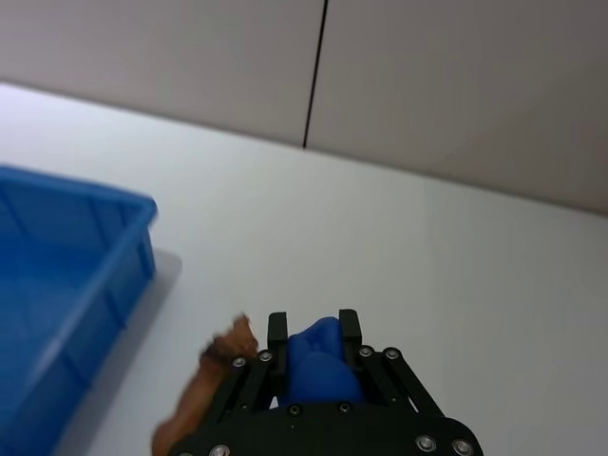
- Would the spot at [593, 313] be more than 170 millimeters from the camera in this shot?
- Yes
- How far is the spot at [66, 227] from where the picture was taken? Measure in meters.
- Somewhere near 0.319 meters.
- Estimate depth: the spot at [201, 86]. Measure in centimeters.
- It's about 47.4 centimeters away.
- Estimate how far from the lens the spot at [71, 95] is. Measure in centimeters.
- It's roughly 52.1 centimeters from the lens.
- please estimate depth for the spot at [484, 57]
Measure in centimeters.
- Its depth is about 38.1 centimeters.
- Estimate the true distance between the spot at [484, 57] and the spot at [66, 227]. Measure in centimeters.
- Best guess: 43.1 centimeters.
